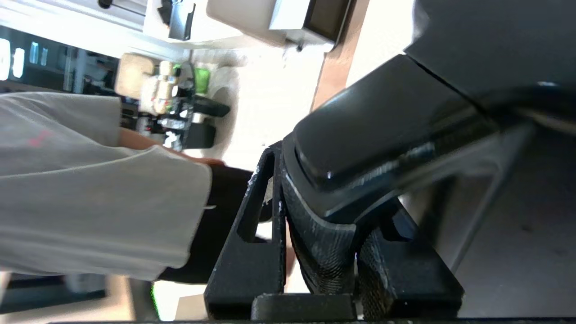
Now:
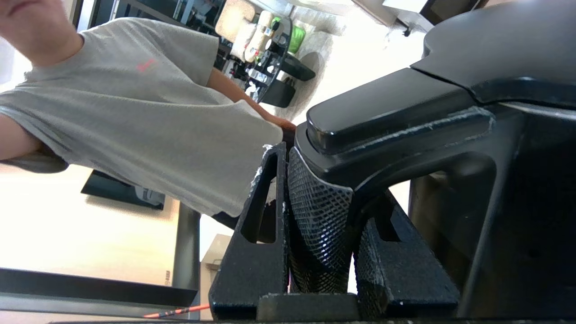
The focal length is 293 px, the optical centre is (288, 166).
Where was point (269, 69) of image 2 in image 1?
[182, 114]
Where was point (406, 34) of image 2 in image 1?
[298, 50]
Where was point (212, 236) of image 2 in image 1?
[174, 303]
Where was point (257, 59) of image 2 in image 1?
[168, 108]
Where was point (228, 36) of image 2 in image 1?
[132, 94]
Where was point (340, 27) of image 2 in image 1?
[240, 58]
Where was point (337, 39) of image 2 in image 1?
[241, 70]
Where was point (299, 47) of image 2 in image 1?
[208, 86]
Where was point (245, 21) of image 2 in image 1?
[145, 75]
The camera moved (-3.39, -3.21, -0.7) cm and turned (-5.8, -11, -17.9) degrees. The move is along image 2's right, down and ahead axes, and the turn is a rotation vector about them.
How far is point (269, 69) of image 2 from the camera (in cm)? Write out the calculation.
Match in image 1: (182, 114)
Lens distortion: small
Without the rotation = (182, 114) rotated by (5.8, 11, 17.9) degrees = (264, 65)
Disparity in x = 264 − 269 = -5 px, too small to triangulate
Depth ≈ 252.6 cm
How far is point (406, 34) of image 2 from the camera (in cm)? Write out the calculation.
Match in image 1: (298, 50)
Lens distortion: small
Without the rotation = (298, 50) rotated by (5.8, 11, 17.9) degrees = (400, 28)
Disparity in x = 400 − 406 = -6 px, too small to triangulate
Depth ≈ 177.5 cm
